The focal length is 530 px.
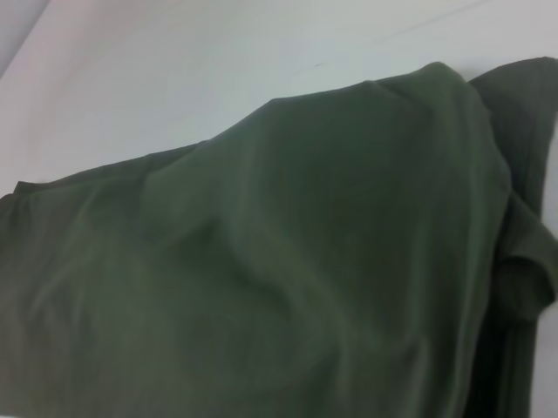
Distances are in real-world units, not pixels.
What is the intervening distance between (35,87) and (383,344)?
74.3cm

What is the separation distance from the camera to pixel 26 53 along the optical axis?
93.9 cm

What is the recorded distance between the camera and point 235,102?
0.436m

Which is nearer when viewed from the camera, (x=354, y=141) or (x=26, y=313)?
(x=354, y=141)

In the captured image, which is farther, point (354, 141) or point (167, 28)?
point (167, 28)

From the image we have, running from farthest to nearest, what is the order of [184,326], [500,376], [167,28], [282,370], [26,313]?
[167,28] > [26,313] > [184,326] > [282,370] > [500,376]

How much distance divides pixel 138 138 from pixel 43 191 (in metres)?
0.127

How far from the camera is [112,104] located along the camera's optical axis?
583 mm

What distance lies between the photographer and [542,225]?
226 millimetres

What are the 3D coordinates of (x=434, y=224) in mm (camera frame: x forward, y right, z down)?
(247, 70, 6)

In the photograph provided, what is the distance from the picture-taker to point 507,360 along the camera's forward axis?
20.6 centimetres

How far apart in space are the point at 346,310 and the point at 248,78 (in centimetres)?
26.3

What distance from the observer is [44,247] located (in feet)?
1.560

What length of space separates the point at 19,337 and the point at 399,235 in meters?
0.315

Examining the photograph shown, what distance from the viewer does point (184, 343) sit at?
11.85 inches

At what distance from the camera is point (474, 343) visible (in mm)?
213

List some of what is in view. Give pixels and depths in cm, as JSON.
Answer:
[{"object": "shirt", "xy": [261, 260], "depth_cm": 29.1}]

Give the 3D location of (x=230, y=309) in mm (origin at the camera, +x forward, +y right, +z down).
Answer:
(294, -30, 55)
